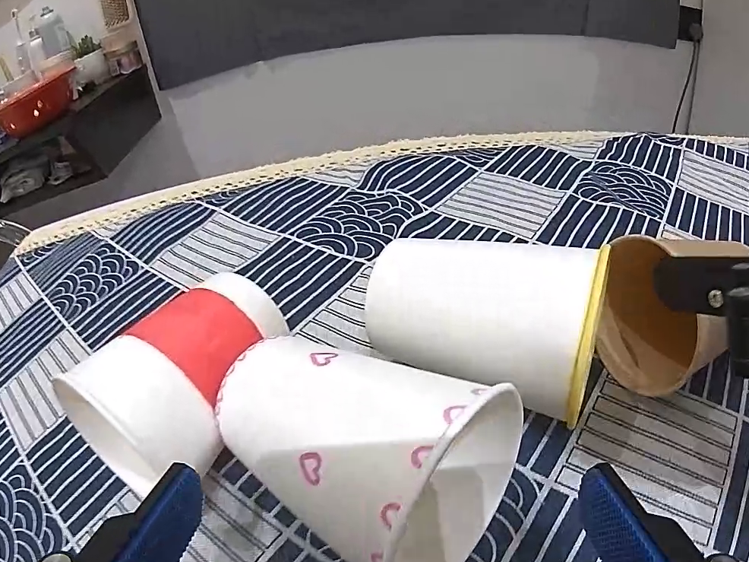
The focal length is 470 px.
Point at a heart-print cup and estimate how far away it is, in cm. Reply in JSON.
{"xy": [396, 460], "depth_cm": 11.0}
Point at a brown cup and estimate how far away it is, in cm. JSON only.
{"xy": [649, 347], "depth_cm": 18.9}
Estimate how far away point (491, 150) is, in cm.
38.1
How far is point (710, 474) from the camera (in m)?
0.160
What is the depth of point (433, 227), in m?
0.299
